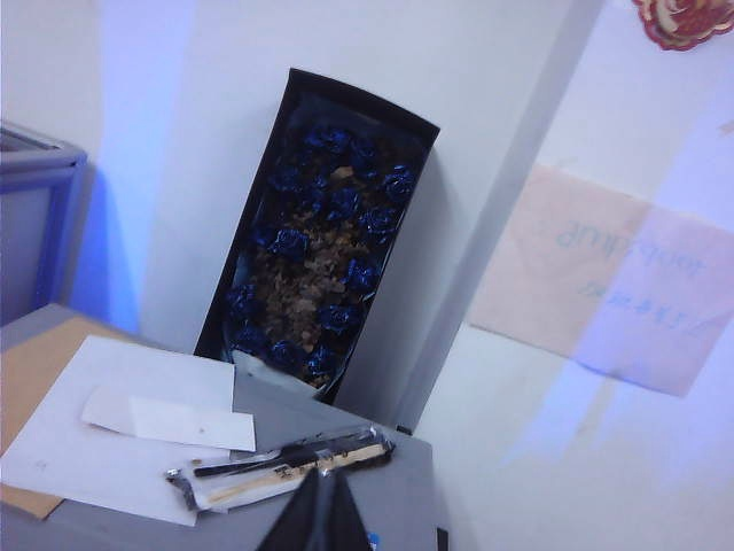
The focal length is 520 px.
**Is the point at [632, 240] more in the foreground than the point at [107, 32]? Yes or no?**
yes

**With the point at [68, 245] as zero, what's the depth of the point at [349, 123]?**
-118 mm

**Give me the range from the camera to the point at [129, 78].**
788 mm

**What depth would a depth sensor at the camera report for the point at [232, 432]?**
474 mm

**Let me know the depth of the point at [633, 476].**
697 mm

